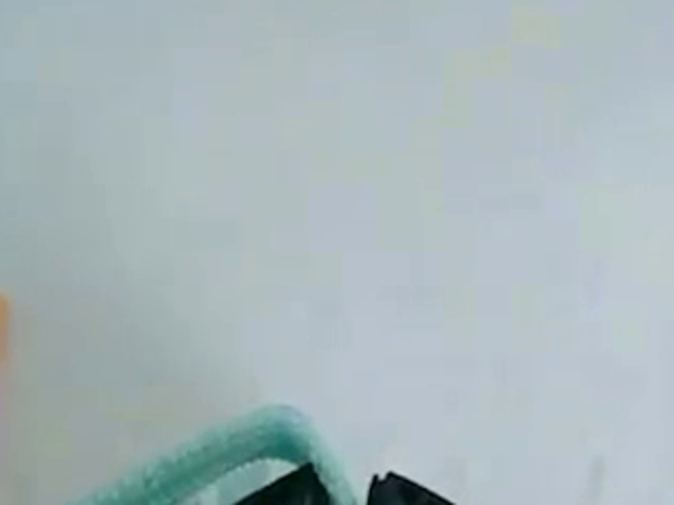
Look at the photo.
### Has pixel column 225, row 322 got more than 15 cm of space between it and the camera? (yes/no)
yes

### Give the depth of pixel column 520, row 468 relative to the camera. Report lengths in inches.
Pixel column 520, row 468 sits about 12.6 in away.

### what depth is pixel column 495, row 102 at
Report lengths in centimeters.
Somewhere near 37.3 cm.

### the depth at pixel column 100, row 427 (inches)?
Maybe 13.2 in.

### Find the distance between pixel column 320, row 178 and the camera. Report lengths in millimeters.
About 367 mm from the camera.

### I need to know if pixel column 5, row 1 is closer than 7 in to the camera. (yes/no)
no

